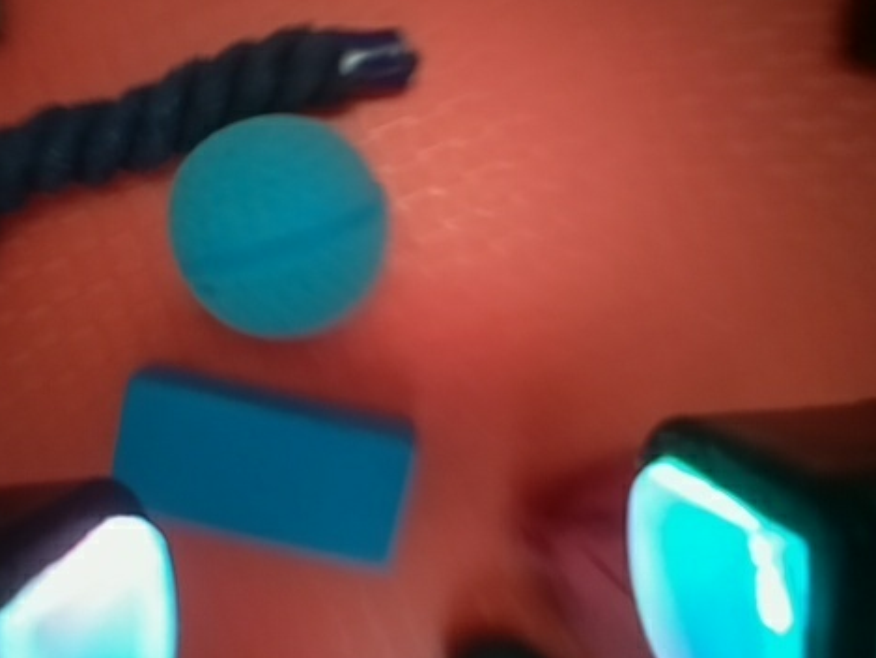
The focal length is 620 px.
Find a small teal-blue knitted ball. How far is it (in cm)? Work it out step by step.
Pixel: (281, 223)
Endpoints: (279, 116), (279, 337)
Size in the image = 337 − 116 = 221 px
Physical size ≈ 4.0 cm
Depth = focal length × physical size / size in the image = 620 × 4.0 / 221 = 11.2 cm
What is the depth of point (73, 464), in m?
0.140
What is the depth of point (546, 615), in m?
0.144
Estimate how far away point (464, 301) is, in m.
0.140
